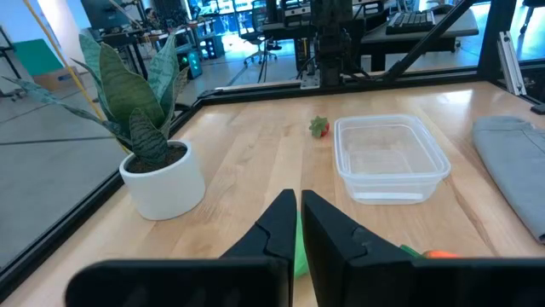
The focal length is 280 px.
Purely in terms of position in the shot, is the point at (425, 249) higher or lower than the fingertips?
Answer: In the shot, the point at (425, 249) appears lower than the fingertips.
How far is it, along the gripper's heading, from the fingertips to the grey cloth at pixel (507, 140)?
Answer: 27.9 cm from the fingertips.
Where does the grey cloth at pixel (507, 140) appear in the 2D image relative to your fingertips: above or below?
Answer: In the 2D image, the grey cloth at pixel (507, 140) is above the fingertips.
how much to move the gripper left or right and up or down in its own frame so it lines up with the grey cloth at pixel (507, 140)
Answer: The gripper should go 32.3 cm right and 5.6 cm down.
